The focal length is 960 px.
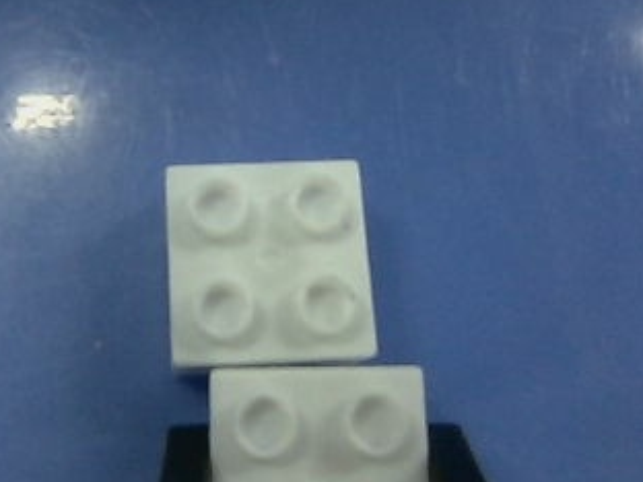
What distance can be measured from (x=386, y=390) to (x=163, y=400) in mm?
41

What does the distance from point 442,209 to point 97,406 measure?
0.235 ft

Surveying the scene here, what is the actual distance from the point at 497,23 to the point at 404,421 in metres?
0.09

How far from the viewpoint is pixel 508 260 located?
181 mm

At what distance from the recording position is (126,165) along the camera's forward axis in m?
0.17

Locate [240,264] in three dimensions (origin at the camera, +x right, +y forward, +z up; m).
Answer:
(-0.013, 0.155, -0.004)

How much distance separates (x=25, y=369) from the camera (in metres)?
0.16

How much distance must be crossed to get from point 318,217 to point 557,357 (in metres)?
0.05

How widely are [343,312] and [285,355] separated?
0.45 inches

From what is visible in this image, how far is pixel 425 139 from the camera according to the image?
18.4 cm

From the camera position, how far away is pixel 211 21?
0.599 feet

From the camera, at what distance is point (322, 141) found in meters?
0.18

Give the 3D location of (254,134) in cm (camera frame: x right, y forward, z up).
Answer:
(-1.3, 17.9, 2.0)

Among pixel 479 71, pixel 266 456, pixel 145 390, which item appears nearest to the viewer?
pixel 266 456

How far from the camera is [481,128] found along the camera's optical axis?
18.6cm

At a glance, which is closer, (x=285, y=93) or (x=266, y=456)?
(x=266, y=456)

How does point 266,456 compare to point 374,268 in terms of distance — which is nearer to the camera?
point 266,456

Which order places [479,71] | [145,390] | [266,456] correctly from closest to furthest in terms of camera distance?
[266,456] → [145,390] → [479,71]

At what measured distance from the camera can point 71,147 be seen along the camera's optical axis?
6.82 inches

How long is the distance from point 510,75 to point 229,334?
0.261 feet

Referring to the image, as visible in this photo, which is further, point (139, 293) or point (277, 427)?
point (139, 293)

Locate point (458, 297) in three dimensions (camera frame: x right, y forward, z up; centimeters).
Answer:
(2.5, 17.8, -1.0)

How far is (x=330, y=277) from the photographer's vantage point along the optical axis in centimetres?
15.4
